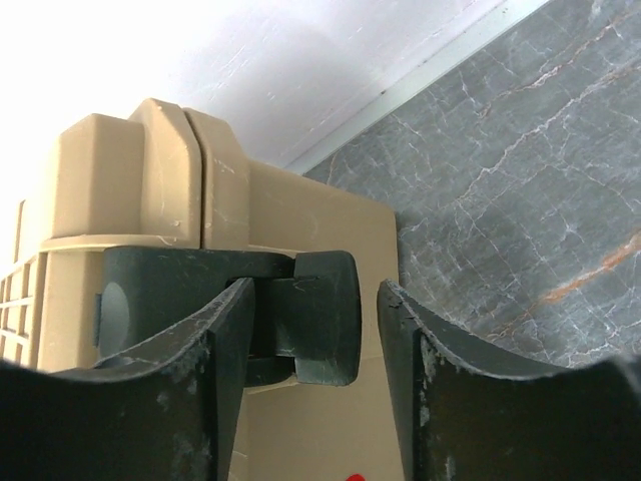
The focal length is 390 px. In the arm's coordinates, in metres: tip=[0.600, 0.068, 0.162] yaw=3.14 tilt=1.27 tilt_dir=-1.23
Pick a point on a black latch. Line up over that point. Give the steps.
Black latch: pixel (321, 321)
Where the gripper would land: (313, 288)
Offset right in the image ≈ 0.002 m
Offset up in the image ≈ -0.012 m
Image right, in the arm's axes = (cos(yaw), sin(yaw)) = (cos(3.14), sin(3.14)) = (-1.000, 0.002)
Image up, in the arm's axes = (-sin(yaw), cos(yaw)) = (-0.002, -1.000)
Move = offset right * image right + offset up * image up = 0.002 * (-1.000, 0.002) + (-0.012) * (-0.002, -1.000) = (-0.002, 0.012) m
Target = tip + move = (0.600, 0.068) + (-0.002, 0.012) = (0.598, 0.080) m
Distance to move = sqrt((-0.002)^2 + 0.012^2) = 0.012 m
Lined up to begin with (within 0.02 m)? 0.012 < 0.02, so yes
